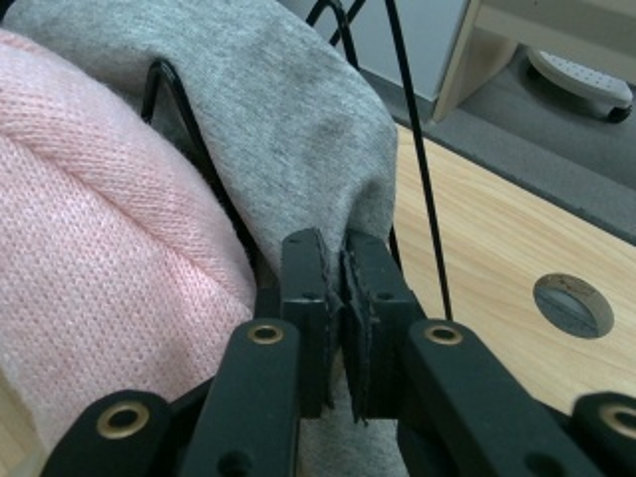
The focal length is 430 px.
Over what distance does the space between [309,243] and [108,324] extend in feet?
0.145

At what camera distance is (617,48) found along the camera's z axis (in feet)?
3.439

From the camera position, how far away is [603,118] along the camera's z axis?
1.537 meters

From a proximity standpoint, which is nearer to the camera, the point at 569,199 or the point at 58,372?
the point at 58,372

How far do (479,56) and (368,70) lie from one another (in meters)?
0.358

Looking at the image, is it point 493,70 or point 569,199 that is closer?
point 569,199

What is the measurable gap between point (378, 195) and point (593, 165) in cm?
151.0

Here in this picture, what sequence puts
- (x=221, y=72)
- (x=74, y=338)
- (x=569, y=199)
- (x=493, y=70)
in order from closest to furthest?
(x=74, y=338) < (x=221, y=72) < (x=569, y=199) < (x=493, y=70)

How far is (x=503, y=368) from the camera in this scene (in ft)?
0.206

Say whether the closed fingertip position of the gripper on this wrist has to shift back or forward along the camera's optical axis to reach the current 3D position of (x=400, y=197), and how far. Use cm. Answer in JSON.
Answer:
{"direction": "forward", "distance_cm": 23.0}

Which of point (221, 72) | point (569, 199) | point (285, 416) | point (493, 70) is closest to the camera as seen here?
point (285, 416)

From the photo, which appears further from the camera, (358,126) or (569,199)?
(569,199)

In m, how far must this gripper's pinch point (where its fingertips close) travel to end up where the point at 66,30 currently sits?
0.102

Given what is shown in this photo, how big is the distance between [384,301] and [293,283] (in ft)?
0.057

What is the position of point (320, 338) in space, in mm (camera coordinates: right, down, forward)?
(0, 18, 78)

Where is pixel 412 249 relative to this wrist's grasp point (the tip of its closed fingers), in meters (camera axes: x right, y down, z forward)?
(0.064, 0.001, 0.197)

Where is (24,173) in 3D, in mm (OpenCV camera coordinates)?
(-52, -12, 74)

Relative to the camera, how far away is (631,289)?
303mm

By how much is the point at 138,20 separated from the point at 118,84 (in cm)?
2.4

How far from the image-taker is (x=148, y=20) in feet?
0.332

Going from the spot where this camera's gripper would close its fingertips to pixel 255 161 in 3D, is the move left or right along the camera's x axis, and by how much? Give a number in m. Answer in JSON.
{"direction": "left", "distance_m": 0.018}

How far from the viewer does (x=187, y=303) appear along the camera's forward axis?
0.285 ft

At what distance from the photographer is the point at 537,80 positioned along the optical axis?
5.498 feet

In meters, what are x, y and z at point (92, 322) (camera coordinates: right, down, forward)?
(-0.042, 0.016, 0.077)

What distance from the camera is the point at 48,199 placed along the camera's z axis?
0.075 metres

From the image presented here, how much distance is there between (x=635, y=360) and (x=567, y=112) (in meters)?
1.530

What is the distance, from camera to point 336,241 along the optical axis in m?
0.104
